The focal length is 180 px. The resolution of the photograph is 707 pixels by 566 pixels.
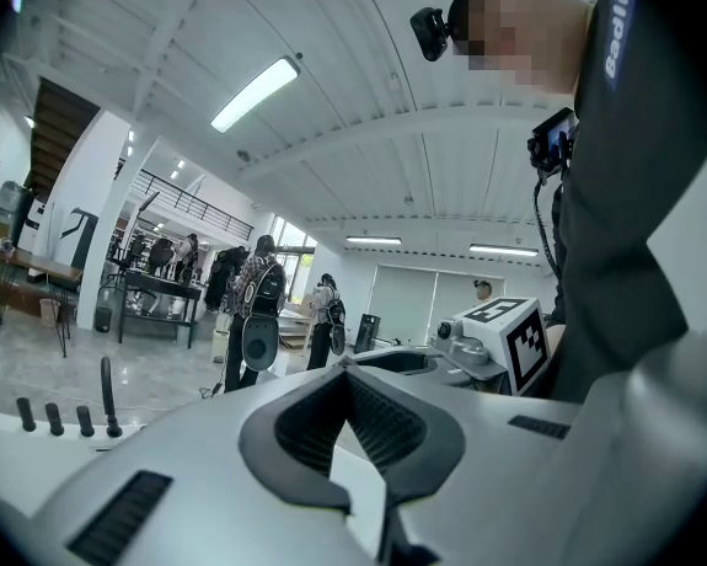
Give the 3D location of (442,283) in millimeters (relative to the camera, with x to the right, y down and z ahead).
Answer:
(2306, 26, 4616)

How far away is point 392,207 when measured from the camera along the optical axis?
2.980 m

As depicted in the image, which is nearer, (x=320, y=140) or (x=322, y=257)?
(x=320, y=140)

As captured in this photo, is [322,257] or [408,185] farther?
[322,257]

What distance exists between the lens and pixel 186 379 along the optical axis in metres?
1.382

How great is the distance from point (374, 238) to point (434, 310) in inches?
100.10

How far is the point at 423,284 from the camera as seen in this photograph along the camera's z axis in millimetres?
4747

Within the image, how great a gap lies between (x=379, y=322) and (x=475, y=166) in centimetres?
414.8

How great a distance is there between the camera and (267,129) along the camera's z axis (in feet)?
5.569

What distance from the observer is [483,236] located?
3135mm

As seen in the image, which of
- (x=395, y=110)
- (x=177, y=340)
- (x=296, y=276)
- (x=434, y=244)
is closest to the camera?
(x=395, y=110)

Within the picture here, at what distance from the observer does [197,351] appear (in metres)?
2.046

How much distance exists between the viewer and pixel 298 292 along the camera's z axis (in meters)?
4.995

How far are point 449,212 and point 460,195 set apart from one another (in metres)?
0.490

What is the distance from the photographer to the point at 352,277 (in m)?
5.273

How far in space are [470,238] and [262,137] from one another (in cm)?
389.8

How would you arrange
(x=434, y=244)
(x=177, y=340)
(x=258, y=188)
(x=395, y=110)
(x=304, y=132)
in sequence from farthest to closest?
(x=434, y=244)
(x=258, y=188)
(x=177, y=340)
(x=304, y=132)
(x=395, y=110)

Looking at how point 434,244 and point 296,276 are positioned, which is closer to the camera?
point 434,244

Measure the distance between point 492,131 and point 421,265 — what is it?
3677 mm

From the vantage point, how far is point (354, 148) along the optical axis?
188.0 centimetres

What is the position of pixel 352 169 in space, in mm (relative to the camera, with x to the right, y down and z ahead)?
(-5, -1535, 2261)

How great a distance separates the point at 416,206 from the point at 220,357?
11.896 feet

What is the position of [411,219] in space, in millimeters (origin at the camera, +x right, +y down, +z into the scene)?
(1046, -1133, 3172)
